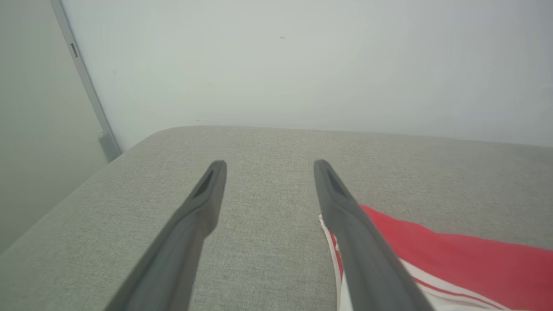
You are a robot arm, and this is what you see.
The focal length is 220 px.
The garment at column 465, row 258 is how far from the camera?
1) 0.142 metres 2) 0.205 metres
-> 2
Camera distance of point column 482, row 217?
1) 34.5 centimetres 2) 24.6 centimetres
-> 2
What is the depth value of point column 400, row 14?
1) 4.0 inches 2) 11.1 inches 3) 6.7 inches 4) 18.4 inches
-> 4
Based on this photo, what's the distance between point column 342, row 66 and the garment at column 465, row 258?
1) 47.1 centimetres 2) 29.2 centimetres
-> 1
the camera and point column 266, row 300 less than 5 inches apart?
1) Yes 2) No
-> 2
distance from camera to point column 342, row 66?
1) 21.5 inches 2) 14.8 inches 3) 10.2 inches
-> 1
